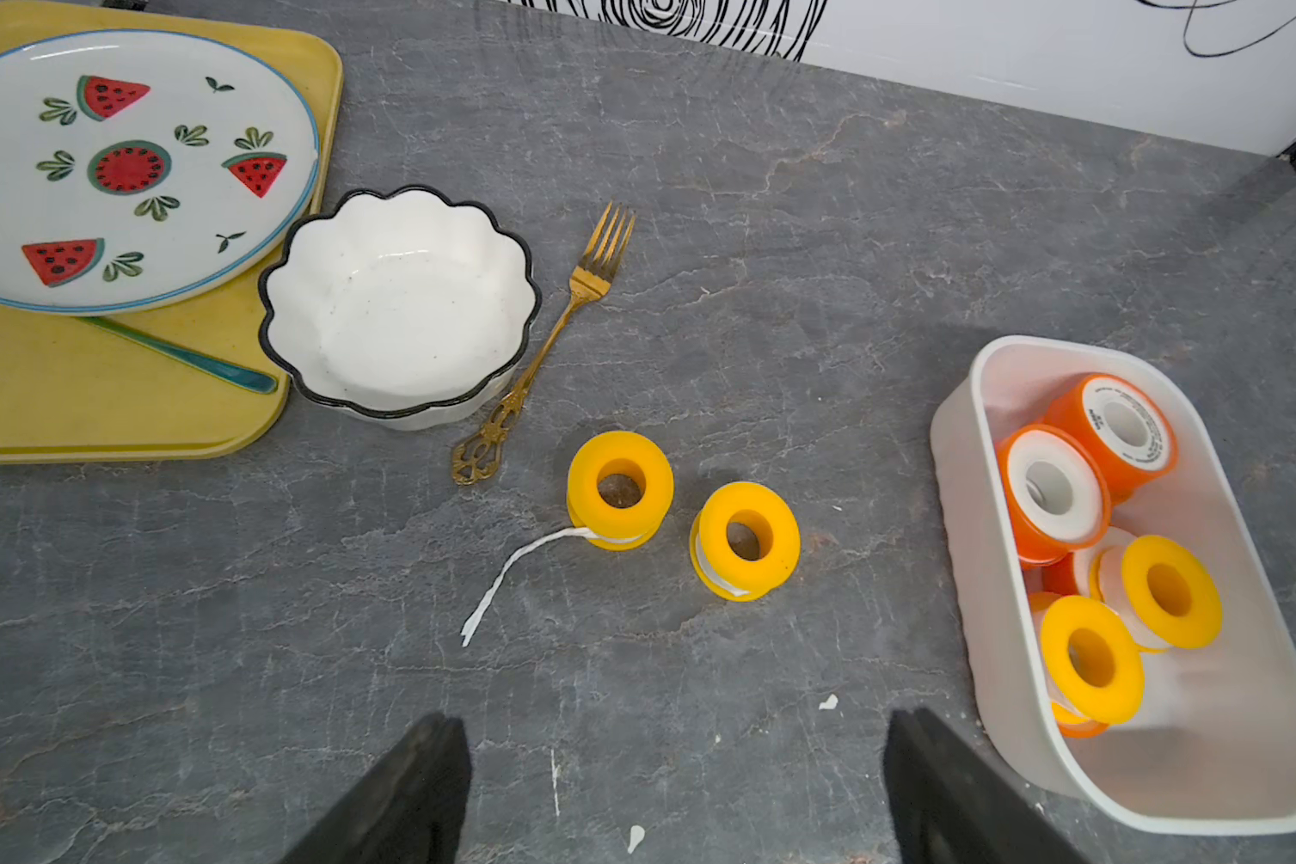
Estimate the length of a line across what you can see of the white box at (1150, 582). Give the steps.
True span ~ 17.7 cm
Opposite edges: (968, 653), (1252, 544)
Span in pixels = sqrt((1252 - 968)**2 + (653 - 544)**2) = 304 px
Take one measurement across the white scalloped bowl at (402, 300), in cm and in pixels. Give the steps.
True span ~ 13.2 cm
Opposite edges: (360, 415), (433, 189)
Span in pixels = sqrt((433 - 360)**2 + (415 - 189)**2) = 237 px
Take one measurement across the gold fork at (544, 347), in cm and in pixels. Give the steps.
True span ~ 22.1 cm
Opposite edges: (460, 483), (631, 209)
Span in pixels = sqrt((631 - 460)**2 + (483 - 209)**2) = 323 px
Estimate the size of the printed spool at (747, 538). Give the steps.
True span ~ 6.2 cm
Opposite edges: (713, 591), (777, 495)
Span in pixels = sqrt((777 - 713)**2 + (591 - 495)**2) = 115 px
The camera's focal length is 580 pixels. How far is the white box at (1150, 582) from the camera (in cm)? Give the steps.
Distance from the camera = focal length * true span / span in pixels = 580 * 17.7 / 304 = 33.8 cm
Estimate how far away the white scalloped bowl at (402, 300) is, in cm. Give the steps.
Distance from the camera = focal length * true span / span in pixels = 580 * 13.2 / 237 = 32.3 cm
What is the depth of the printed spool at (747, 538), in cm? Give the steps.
Distance from the camera = focal length * true span / span in pixels = 580 * 6.2 / 115 = 31.3 cm
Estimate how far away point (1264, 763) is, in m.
0.300
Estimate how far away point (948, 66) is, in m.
0.581
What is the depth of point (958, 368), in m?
0.430
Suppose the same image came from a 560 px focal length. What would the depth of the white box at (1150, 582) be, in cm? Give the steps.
Distance from the camera = focal length * true span / span in pixels = 560 * 17.7 / 304 = 32.6 cm
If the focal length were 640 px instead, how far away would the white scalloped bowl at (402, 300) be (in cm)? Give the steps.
Distance from the camera = focal length * true span / span in pixels = 640 * 13.2 / 237 = 35.6 cm
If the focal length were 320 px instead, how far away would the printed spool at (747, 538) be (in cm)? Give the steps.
Distance from the camera = focal length * true span / span in pixels = 320 * 6.2 / 115 = 17.3 cm
